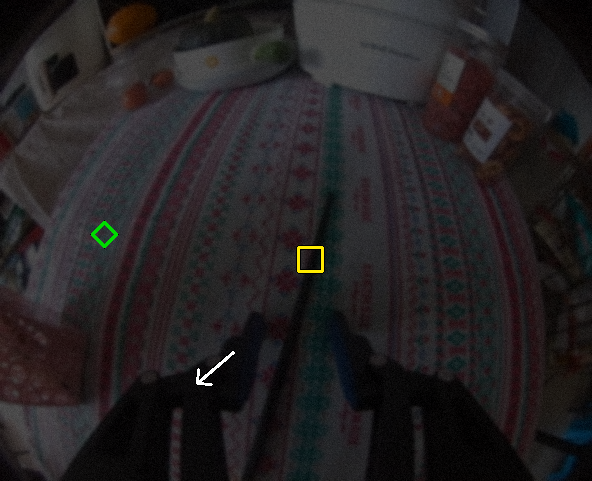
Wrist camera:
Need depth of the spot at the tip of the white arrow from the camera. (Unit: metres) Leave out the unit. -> 0.063
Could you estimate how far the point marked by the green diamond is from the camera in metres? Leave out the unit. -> 0.147
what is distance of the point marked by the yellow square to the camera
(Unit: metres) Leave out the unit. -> 0.136
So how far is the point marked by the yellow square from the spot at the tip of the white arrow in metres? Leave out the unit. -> 0.094
